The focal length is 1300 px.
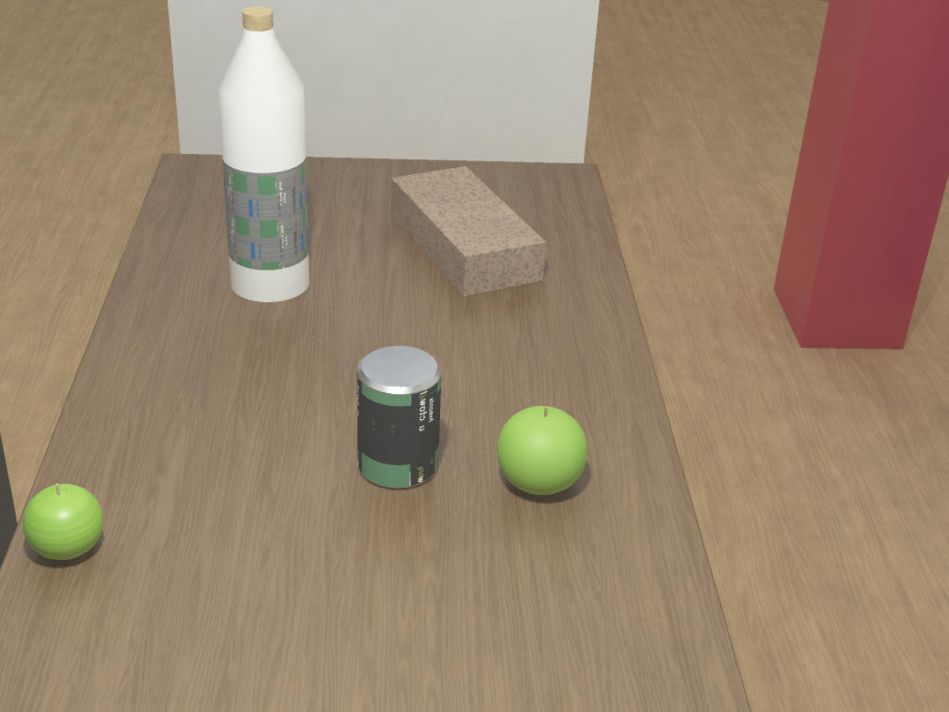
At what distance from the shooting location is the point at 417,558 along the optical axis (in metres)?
1.093

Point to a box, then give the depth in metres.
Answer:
(467,231), 1.484 metres

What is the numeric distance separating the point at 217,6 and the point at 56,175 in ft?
4.931

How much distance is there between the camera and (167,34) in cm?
405.9

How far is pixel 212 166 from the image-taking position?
1719mm

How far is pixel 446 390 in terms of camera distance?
1.304 metres

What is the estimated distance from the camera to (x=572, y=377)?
4.376 ft

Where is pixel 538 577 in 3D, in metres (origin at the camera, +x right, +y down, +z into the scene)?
(0.053, 0.183, 1.081)

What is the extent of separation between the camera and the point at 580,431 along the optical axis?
115.2 cm

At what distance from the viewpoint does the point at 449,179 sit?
159.8 centimetres

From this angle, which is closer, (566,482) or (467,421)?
(566,482)

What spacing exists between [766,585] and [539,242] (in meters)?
0.863

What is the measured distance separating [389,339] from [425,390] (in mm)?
270

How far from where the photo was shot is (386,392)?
1110mm

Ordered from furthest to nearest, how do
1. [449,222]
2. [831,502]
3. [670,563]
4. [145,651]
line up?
1. [831,502]
2. [449,222]
3. [670,563]
4. [145,651]

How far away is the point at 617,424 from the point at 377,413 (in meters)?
0.266

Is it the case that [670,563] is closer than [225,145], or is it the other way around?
[670,563]

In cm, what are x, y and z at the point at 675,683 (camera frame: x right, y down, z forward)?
(15.2, 24.8, 98.8)
